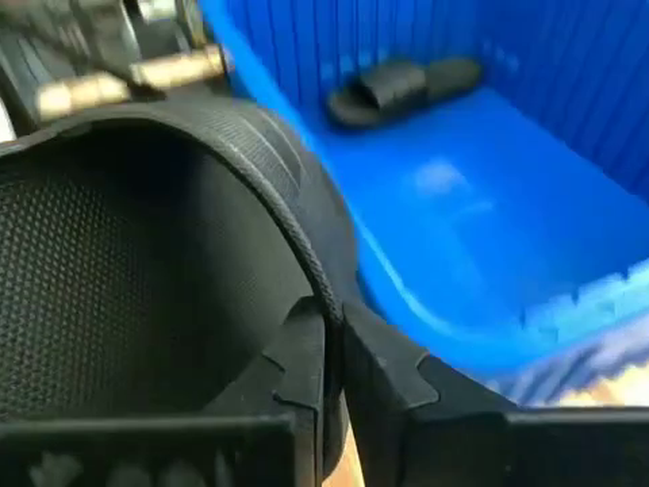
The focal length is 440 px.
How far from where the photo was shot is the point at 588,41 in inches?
21.02

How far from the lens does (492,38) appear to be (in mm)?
672

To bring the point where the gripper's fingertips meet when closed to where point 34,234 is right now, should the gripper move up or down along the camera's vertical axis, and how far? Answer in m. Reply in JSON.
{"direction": "up", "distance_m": 0.020}

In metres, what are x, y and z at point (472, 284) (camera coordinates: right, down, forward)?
(0.153, 0.043, 0.470)

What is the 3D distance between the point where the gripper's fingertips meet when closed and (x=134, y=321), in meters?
0.06

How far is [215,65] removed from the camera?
2.434ft

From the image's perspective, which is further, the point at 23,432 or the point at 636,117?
the point at 636,117

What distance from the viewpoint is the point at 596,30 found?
521mm

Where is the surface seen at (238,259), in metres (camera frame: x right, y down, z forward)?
(-0.029, 0.005, 0.144)

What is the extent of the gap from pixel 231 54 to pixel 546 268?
389 mm

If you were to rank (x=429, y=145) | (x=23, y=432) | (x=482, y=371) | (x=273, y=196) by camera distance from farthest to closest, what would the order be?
(x=429, y=145), (x=482, y=371), (x=273, y=196), (x=23, y=432)

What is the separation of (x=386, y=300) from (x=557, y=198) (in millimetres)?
411

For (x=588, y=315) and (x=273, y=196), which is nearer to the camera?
(x=273, y=196)

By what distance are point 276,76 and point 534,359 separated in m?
0.55

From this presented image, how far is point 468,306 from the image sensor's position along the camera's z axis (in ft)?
1.48

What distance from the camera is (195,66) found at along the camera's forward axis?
0.74m

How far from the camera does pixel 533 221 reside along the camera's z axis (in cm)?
52.4

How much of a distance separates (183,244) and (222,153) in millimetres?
53

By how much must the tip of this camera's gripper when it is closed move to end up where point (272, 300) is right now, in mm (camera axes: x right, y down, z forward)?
(-21, 1, 34)

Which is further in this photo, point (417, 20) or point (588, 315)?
point (417, 20)

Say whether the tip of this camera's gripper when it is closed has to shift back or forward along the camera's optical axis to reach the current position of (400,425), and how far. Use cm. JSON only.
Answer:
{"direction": "back", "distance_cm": 4.4}

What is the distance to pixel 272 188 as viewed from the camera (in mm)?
93

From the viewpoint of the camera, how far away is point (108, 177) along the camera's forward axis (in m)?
0.12

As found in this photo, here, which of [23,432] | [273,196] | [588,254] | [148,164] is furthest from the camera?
[588,254]

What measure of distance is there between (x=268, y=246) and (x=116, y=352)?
55 mm

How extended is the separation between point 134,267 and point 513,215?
493mm

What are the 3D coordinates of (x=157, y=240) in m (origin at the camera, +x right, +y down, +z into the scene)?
(-0.052, -0.001, 0.133)
